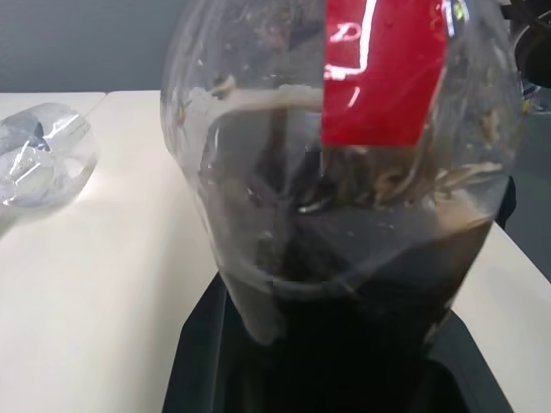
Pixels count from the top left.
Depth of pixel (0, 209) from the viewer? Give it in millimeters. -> ~293 millimeters
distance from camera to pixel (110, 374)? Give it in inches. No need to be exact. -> ~8 inches
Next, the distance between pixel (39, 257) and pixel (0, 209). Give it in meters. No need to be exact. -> ~0.07 meters
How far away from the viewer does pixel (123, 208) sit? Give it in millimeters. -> ~294 millimeters
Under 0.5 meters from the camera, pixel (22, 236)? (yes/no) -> yes
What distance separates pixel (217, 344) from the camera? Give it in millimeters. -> ~61 millimeters
